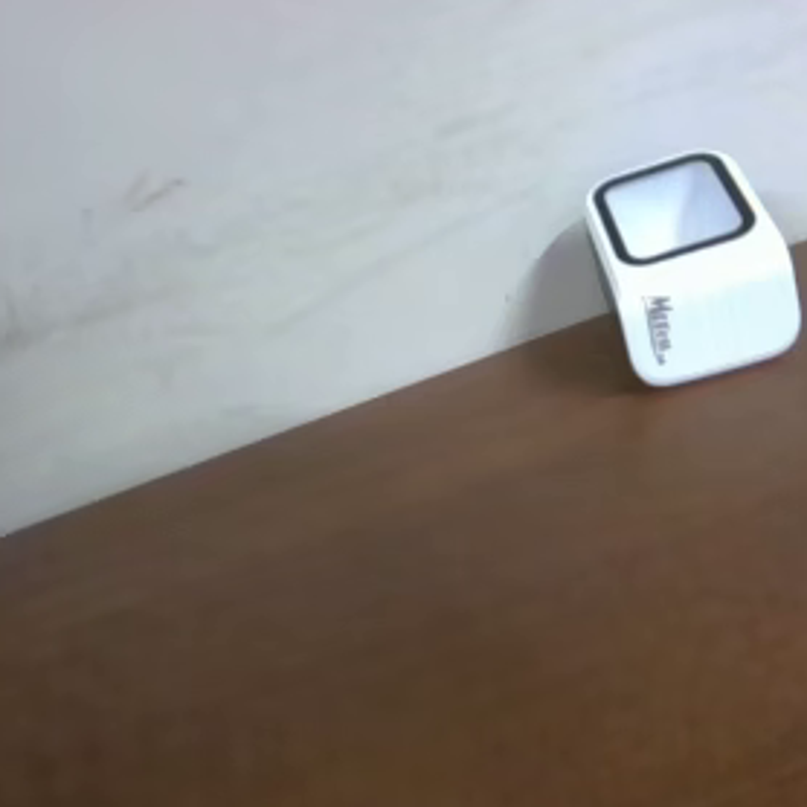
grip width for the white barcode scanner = 8.8 cm
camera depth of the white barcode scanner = 51.1 cm
